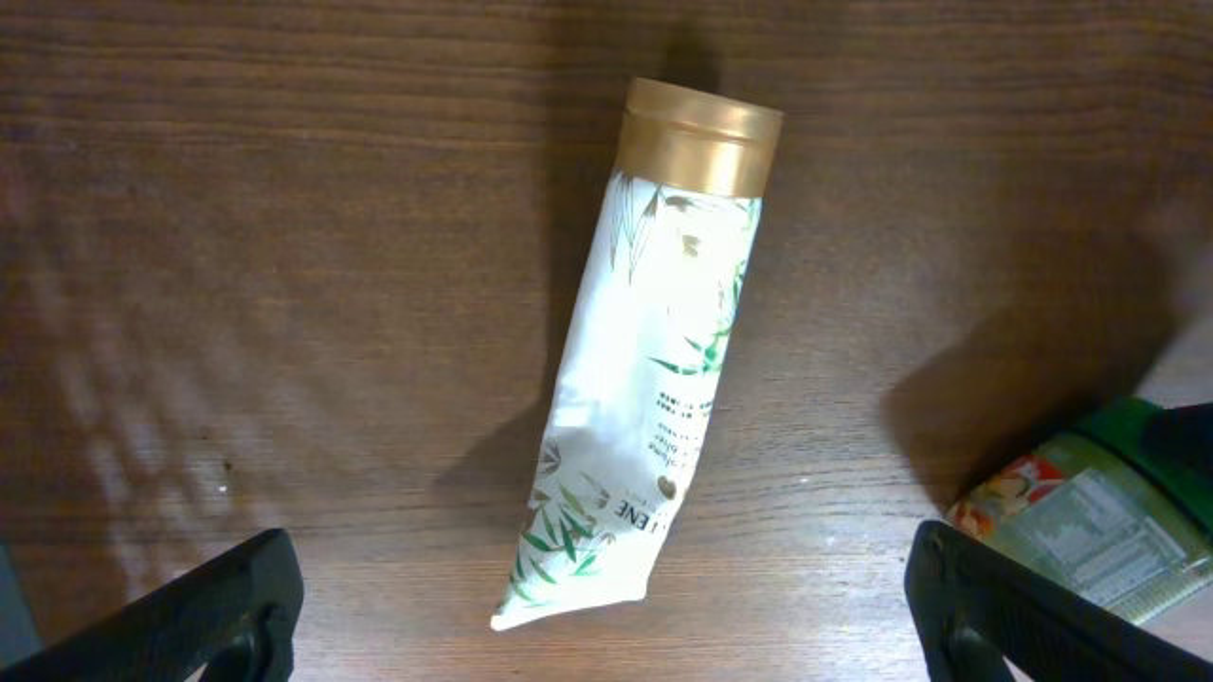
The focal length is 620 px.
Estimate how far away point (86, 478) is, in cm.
25.0
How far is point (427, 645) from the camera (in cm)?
28.9
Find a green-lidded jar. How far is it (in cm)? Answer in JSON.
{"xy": [1092, 510], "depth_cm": 22.1}
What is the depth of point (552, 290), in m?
0.23
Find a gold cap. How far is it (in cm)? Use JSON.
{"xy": [696, 139], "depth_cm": 17.0}
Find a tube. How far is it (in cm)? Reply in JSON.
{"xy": [654, 313], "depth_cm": 19.4}
